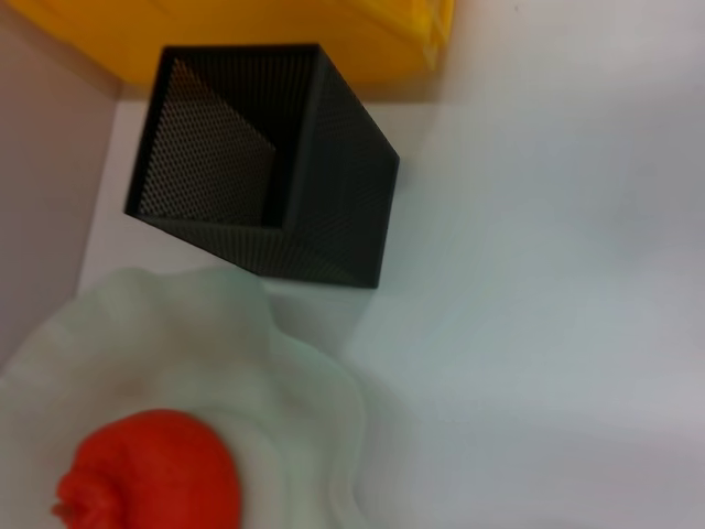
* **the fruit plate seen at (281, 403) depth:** 33.3 centimetres
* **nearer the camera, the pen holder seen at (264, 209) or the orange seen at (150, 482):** The orange
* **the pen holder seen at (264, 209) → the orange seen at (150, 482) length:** 14.8 centimetres
